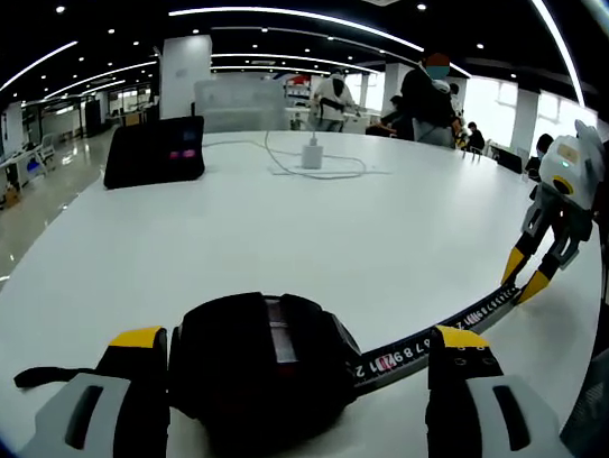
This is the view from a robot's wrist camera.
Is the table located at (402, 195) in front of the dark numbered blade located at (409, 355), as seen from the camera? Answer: no
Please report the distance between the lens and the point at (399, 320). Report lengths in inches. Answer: 7.4
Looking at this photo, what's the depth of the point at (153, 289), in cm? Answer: 19.2
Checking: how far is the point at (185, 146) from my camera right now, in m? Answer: 0.427
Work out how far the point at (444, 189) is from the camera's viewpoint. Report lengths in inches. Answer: 20.5
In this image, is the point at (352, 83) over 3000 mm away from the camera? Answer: yes
